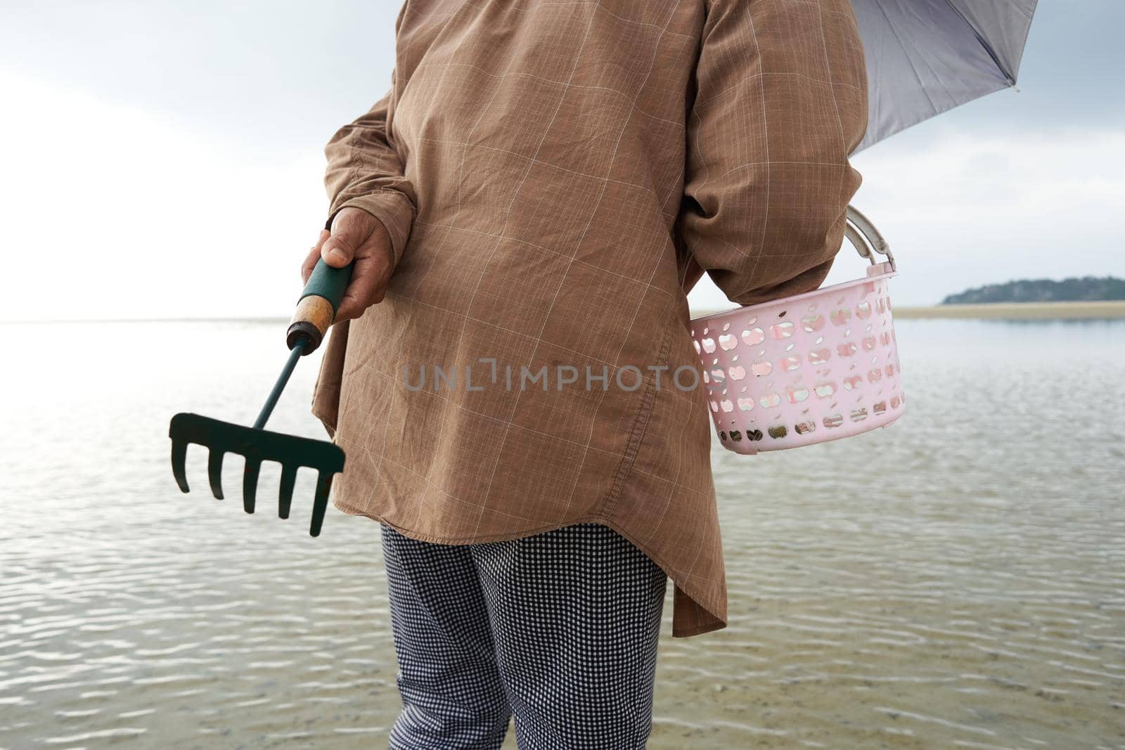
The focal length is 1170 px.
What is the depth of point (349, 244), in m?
1.289
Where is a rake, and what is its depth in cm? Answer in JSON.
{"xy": [260, 438], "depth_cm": 114.6}
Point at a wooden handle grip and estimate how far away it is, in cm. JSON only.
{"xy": [318, 306], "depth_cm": 122.7}
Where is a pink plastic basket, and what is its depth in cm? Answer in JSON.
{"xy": [807, 359], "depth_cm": 139.4}
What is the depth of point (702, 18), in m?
1.303
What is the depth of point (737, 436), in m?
1.441
